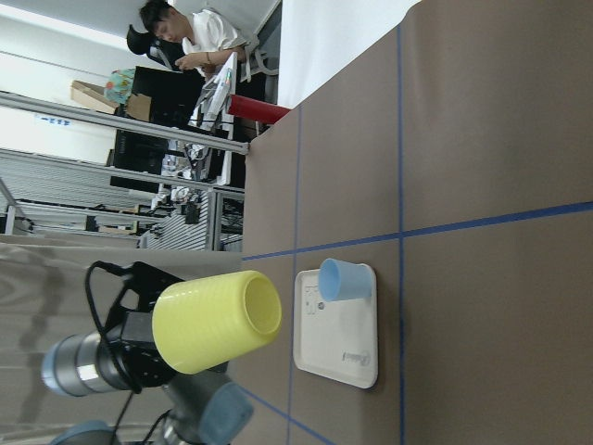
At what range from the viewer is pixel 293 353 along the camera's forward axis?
1.037 metres

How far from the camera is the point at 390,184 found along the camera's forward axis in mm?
771

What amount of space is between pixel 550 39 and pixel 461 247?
0.285 metres

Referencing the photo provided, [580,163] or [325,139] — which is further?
[325,139]

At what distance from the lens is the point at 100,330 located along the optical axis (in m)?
0.520

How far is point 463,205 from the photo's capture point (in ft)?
2.025

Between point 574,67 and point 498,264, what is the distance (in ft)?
0.818

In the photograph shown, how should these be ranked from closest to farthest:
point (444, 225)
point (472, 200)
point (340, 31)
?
point (472, 200), point (444, 225), point (340, 31)

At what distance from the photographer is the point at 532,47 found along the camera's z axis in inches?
21.41

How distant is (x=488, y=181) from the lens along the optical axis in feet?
1.910

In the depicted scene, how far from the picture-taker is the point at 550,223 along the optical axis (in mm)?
498

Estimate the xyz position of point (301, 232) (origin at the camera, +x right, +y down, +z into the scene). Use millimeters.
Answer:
(10, 28, 1066)

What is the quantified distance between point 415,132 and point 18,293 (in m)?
1.625

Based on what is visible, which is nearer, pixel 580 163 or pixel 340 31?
pixel 580 163

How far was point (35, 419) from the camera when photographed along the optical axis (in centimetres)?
162.9

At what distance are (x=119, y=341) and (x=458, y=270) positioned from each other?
0.457 metres

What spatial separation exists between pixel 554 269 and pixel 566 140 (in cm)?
14.9

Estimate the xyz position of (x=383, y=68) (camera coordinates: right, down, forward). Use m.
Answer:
(0.166, -0.296, 0.829)

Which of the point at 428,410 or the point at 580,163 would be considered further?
the point at 428,410

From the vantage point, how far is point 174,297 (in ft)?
1.419

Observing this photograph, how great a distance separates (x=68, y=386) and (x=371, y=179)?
59.1cm

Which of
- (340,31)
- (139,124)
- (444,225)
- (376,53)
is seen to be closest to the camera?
(444,225)

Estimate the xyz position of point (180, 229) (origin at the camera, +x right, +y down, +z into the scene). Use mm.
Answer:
(-684, 49, 2498)
